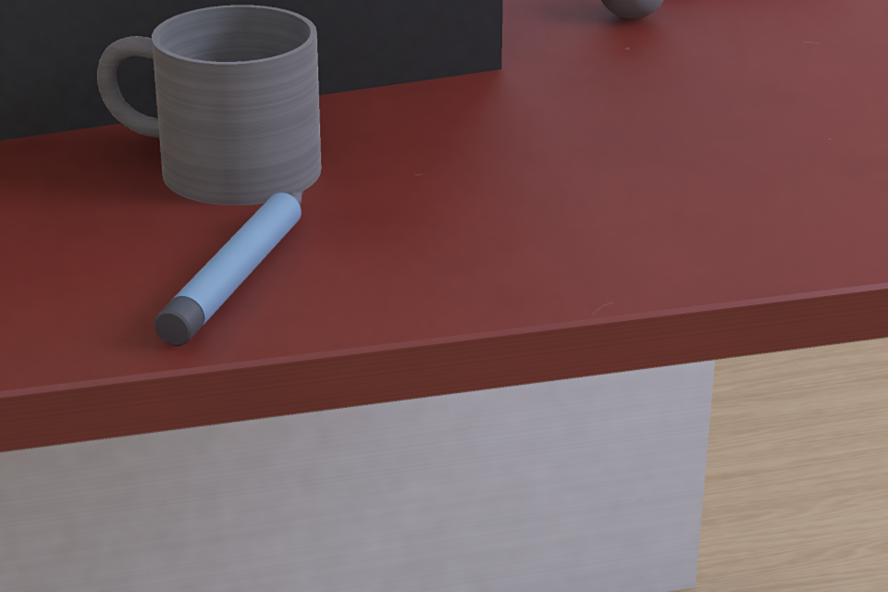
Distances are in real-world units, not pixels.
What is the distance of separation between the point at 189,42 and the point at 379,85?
0.141m

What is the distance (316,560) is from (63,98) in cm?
109.1

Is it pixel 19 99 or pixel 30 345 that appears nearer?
pixel 30 345

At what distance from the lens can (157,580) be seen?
1.964 meters

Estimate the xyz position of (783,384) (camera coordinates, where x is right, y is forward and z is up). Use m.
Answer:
(0.468, 2.547, -0.122)

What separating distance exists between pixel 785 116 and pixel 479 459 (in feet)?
3.359

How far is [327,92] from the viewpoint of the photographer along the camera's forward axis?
1040mm

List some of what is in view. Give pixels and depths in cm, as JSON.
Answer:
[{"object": "mug", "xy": [228, 105], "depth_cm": 89.0}]

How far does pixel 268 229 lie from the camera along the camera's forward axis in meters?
0.861

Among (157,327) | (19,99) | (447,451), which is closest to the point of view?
(157,327)

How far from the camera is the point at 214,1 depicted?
99.1cm

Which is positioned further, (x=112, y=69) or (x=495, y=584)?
(x=495, y=584)

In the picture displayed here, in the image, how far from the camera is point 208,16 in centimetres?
94.7

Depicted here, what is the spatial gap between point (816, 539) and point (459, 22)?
4.406 feet

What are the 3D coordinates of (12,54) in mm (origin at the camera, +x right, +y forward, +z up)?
(-226, 965, 127)

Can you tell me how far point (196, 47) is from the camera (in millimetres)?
951

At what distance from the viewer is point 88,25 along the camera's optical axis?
972 millimetres

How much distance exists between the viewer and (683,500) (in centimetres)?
208.7
